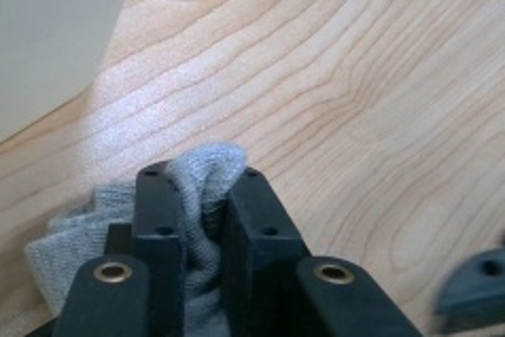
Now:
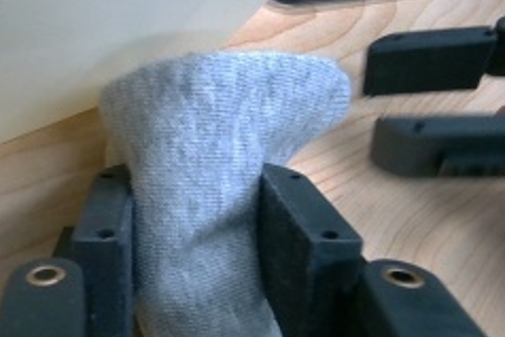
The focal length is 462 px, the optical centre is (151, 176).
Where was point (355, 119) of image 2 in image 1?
[291, 99]
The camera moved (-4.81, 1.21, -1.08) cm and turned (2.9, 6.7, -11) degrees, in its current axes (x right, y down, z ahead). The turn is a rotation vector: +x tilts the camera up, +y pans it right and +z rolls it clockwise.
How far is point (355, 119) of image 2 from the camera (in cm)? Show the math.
In image 1: (291, 99)
Lens distortion: small
Without the rotation = (291, 99) rotated by (-2.9, -6.7, 11) degrees = (243, 147)
Shift in x = 243 - 355 = -112 px
Pixels from centre = 243 - 151 = 92 px
Depth = (focal length × move right - pixels from centre × move ahead) / shift = (462 × (-4.81) - 92 × (-1.08)) / (-112) = (-2222.22 - (-99.36)) / (-112) = -2122.86 / (-112) = 19.0 cm
